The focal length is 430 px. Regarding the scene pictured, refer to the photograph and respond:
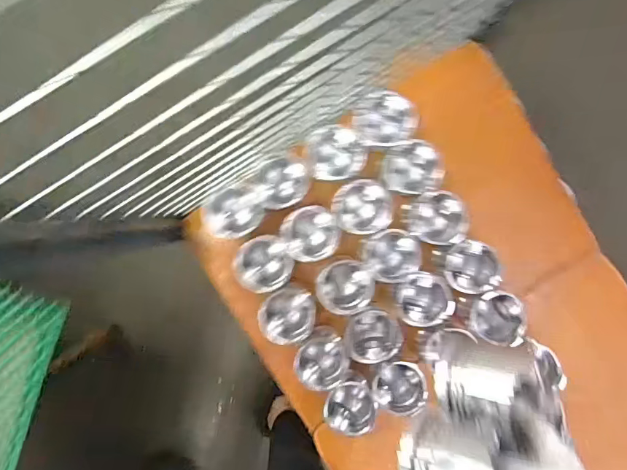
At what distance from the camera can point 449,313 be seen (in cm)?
71.0

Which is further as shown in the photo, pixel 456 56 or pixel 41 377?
pixel 456 56

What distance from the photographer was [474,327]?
722 mm

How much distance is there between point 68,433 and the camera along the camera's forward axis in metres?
1.047

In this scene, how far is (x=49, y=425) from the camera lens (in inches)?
40.56

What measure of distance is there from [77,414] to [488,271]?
1.007 metres

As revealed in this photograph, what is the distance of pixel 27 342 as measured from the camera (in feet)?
1.348

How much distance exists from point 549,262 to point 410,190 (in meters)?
0.290

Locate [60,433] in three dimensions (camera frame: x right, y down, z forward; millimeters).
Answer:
(-612, 478, 1041)

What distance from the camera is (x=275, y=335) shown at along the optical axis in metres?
0.724

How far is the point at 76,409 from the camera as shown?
105.6cm

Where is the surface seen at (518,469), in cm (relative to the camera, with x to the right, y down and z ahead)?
(18.6, 21.2, 39.0)

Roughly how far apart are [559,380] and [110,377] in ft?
3.290

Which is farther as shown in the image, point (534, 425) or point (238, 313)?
point (238, 313)

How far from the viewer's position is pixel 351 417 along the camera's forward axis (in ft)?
2.461

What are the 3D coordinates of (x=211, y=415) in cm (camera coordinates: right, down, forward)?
(-25.9, 45.6, 108.8)

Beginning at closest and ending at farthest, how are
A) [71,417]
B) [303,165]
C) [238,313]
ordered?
[303,165]
[238,313]
[71,417]

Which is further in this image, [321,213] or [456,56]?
[456,56]

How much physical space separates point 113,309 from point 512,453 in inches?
38.82

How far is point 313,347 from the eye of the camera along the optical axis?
774 millimetres

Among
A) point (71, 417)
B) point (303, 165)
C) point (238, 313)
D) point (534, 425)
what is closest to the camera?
point (534, 425)

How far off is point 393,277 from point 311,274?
0.145 metres

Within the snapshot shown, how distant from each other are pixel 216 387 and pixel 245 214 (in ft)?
1.848
